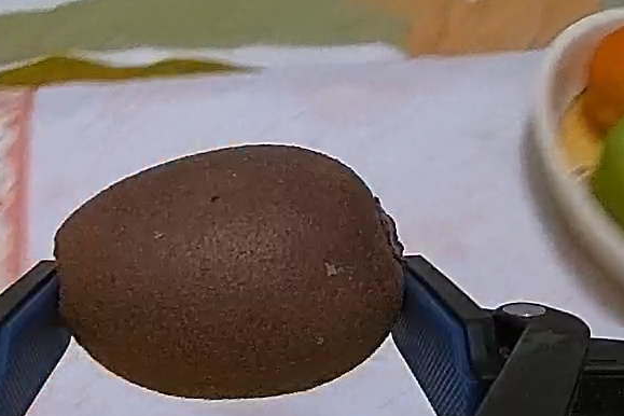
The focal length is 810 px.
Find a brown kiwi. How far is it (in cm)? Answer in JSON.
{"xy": [231, 269], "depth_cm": 12.7}
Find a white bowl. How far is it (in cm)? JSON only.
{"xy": [554, 154], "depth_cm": 29.8}
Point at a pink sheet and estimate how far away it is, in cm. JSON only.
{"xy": [268, 122], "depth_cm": 35.7}
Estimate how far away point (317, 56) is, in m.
0.67
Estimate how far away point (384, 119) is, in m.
0.36
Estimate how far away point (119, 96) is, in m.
0.37
